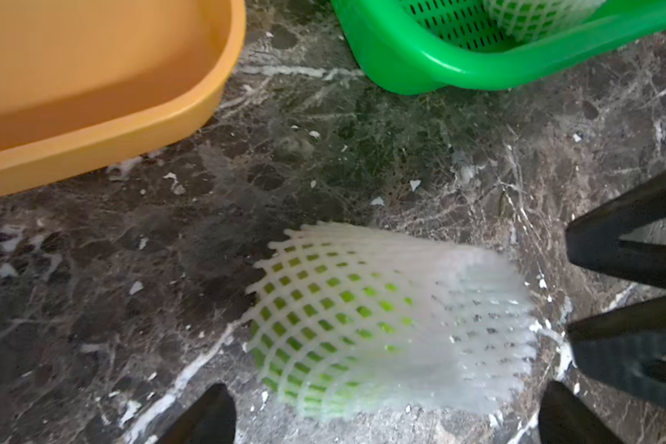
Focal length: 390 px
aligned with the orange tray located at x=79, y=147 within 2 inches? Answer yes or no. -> no
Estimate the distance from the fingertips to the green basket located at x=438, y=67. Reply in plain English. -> Distance from the fingertips to the green basket located at x=438, y=67: 4.6 inches.
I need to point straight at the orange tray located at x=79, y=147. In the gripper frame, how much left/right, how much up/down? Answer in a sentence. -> The sideways and vertical offset from the gripper's axis to the orange tray located at x=79, y=147 is 4.2 inches left and 1.4 inches up.
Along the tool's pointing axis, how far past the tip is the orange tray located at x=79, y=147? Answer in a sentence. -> Measured along the approach axis, the fingertips are short of the orange tray located at x=79, y=147 by 2.6 inches.
